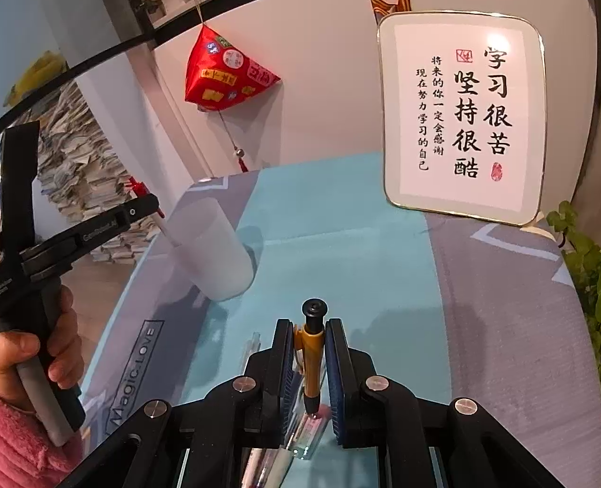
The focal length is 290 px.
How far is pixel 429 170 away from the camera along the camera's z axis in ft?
1.00

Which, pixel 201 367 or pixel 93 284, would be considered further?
pixel 93 284

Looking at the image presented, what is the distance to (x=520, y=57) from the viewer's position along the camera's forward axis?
0.633ft

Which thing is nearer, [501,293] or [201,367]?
[501,293]

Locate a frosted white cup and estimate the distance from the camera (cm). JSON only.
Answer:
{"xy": [216, 256], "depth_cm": 28.4}

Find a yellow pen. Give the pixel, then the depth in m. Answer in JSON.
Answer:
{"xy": [311, 355], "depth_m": 0.123}

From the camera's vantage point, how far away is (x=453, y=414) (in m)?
0.06

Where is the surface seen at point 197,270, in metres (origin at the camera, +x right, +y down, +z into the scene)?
(-0.107, 0.027, 0.288)

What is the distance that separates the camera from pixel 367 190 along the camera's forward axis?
38.4 centimetres

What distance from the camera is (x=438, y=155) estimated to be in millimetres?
292

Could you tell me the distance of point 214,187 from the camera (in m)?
0.52

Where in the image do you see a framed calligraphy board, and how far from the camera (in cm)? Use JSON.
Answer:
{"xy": [462, 114], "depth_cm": 25.8}

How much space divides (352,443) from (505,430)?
0.139 feet

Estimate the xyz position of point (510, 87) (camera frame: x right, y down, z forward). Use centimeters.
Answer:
(21.9, -16.7, 21.4)

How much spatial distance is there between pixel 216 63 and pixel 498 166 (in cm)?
50.3

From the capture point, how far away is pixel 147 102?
23.20 inches

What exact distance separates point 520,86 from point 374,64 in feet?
1.21

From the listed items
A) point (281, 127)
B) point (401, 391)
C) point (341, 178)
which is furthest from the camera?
point (281, 127)

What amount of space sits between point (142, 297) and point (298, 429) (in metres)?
0.29

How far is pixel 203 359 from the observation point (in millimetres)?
275
